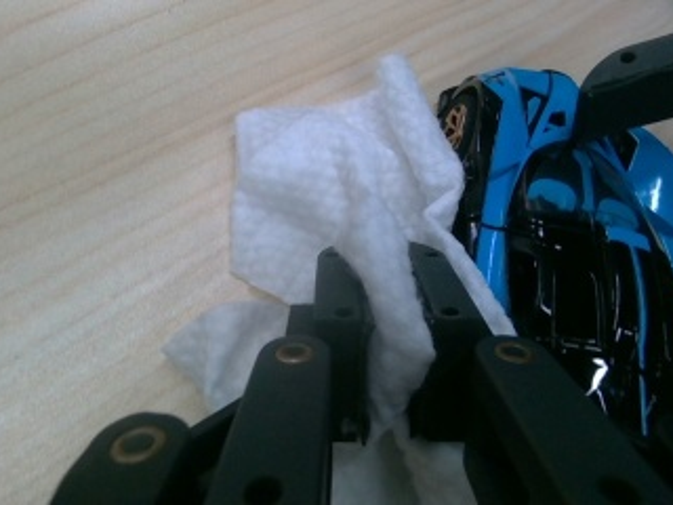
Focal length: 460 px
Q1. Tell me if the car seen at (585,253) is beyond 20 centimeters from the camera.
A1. No.

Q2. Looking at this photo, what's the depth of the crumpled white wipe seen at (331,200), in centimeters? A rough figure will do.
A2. About 10 centimeters.

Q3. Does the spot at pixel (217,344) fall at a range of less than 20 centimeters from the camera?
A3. Yes.

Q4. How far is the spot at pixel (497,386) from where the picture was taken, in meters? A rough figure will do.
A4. About 0.06 meters.

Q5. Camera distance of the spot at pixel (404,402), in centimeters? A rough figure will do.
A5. About 8 centimeters.

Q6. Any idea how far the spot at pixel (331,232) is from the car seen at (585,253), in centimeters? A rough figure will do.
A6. About 5 centimeters.

